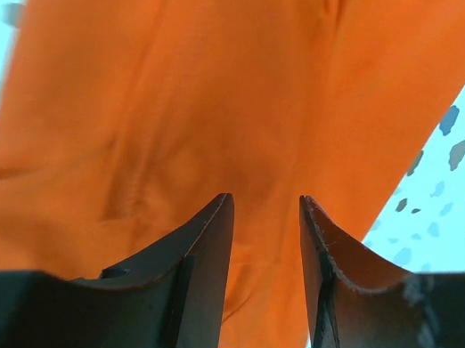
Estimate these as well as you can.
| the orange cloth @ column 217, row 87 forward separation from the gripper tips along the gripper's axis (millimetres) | 50 |
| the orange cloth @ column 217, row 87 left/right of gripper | left |
